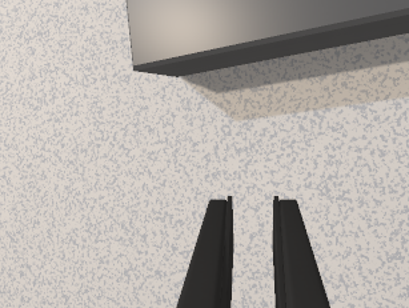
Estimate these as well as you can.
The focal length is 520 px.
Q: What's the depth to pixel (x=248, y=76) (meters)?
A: Around 0.175 m.
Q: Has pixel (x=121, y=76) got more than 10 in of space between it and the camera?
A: Nope.
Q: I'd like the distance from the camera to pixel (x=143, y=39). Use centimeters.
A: 16.1 cm or so.
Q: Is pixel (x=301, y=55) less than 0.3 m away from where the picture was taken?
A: Yep.
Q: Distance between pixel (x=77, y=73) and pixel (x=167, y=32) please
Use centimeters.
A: 6.8 cm
